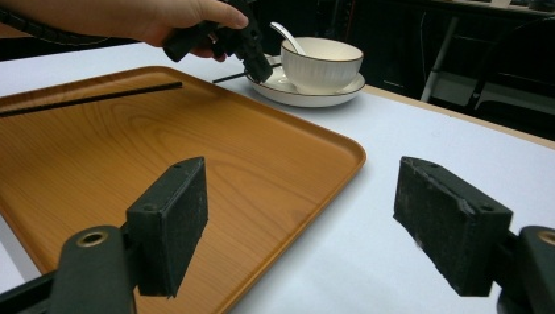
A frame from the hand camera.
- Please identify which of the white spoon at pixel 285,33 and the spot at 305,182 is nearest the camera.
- The spot at 305,182.
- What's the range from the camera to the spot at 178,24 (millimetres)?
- 319 millimetres.
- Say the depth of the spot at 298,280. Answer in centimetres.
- 18.5 centimetres.
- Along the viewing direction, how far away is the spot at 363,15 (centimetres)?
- 165.3 centimetres.
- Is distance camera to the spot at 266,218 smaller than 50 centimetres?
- Yes.
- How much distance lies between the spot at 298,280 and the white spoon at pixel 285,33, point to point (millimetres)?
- 349 millimetres.
